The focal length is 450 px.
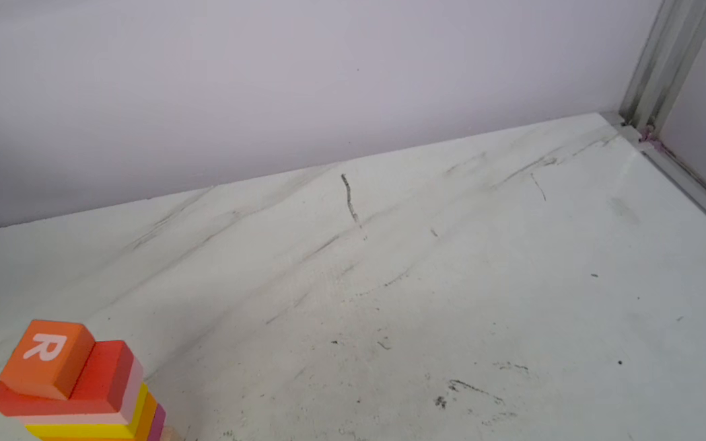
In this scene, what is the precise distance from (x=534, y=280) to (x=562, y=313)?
3.2 cm

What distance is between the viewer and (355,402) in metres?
0.319

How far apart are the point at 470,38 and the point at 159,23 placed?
297 mm

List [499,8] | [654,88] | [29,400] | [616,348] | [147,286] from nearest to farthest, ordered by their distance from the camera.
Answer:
[29,400] < [616,348] < [147,286] < [499,8] < [654,88]

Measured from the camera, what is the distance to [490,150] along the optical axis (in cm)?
51.1

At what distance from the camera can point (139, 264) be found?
0.413 meters

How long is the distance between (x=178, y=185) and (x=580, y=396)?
1.370 ft

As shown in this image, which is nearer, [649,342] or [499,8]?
[649,342]

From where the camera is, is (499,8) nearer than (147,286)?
No

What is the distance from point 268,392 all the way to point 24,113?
363 millimetres

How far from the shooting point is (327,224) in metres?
0.444

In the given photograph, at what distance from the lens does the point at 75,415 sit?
0.620ft

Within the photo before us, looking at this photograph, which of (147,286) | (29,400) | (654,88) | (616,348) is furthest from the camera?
(654,88)

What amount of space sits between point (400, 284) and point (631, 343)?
0.522 ft

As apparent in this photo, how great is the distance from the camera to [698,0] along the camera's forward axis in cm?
49.4

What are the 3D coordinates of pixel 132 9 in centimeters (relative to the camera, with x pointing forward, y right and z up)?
(39.0, -19.9, 17.7)

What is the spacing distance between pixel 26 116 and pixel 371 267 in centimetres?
37.5

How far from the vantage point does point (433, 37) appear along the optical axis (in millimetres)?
477

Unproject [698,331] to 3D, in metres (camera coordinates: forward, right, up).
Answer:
(0.361, 0.231, -0.074)

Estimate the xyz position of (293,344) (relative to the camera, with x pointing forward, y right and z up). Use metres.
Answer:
(0.351, -0.048, -0.092)

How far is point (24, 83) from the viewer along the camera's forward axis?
15.75 inches

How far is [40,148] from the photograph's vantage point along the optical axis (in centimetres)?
44.1

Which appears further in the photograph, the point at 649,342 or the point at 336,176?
the point at 336,176
